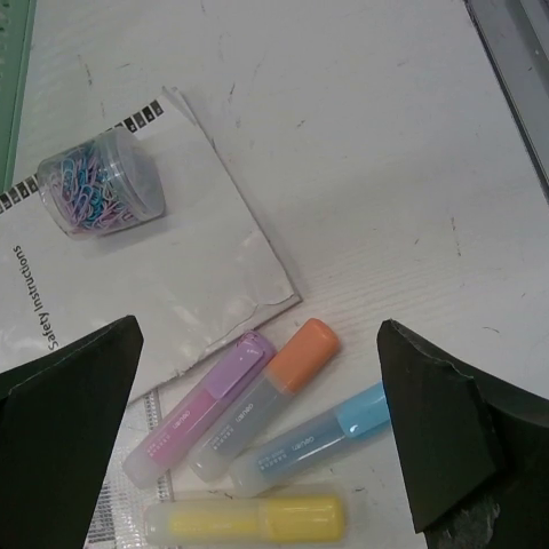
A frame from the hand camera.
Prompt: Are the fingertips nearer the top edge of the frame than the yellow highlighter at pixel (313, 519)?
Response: Yes.

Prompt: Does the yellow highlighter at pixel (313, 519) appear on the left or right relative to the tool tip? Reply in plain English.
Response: From the hand's current position, the yellow highlighter at pixel (313, 519) is to the right.

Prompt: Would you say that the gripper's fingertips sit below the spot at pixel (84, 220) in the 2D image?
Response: Yes.

